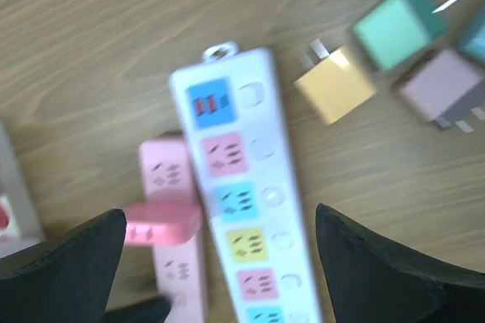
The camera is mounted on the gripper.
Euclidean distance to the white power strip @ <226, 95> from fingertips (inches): 5.0
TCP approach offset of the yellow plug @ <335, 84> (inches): 4.7
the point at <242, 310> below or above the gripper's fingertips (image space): below
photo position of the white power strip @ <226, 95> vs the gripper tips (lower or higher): higher
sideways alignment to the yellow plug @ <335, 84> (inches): 3.2 right
